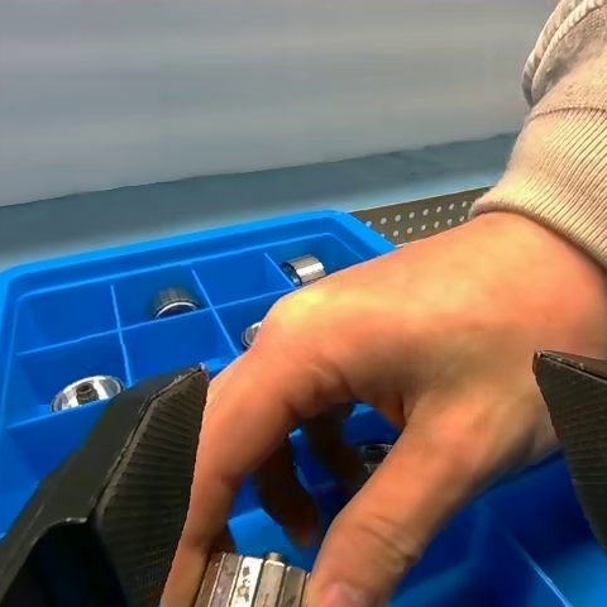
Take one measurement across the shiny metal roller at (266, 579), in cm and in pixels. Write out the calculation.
Actual span: about 2.5 cm
Edge pixels: (202, 579), (306, 579)
Span in the image = 306 - 202 = 104 px
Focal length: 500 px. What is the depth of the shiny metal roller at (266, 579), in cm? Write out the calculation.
Depth = focal length * actual span / span in the image = 500 * 2.5 / 104 = 12.0 cm
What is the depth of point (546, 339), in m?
0.121
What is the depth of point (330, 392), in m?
0.127
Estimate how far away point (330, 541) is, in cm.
11.8
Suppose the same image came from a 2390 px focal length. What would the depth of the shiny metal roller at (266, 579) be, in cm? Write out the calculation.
Depth = focal length * actual span / span in the image = 2390 * 2.5 / 104 = 57.5 cm
